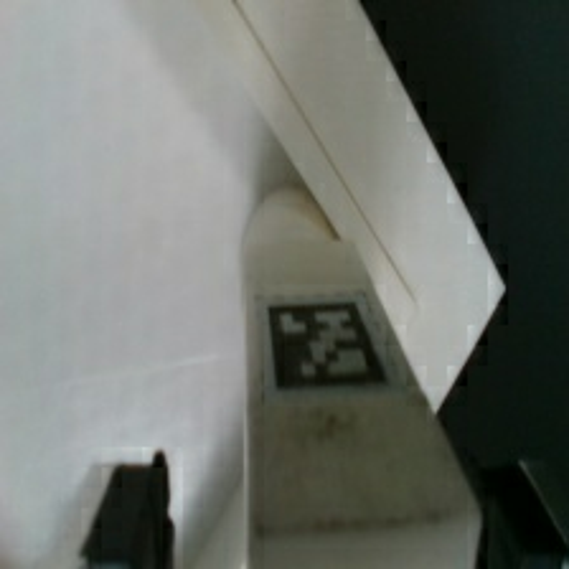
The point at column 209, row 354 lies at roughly 14.2 centimeters from the camera.
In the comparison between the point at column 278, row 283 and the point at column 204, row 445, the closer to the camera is the point at column 278, row 283.
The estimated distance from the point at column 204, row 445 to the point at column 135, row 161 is 6.3 centimeters.
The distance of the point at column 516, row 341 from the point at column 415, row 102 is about 7.2 centimeters.
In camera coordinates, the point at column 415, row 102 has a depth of 13.4 centimeters.
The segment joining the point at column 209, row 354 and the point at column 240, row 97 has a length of 5.1 centimeters.
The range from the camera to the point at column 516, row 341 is 16.0 centimeters.
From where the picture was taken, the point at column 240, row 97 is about 12.5 centimeters away.
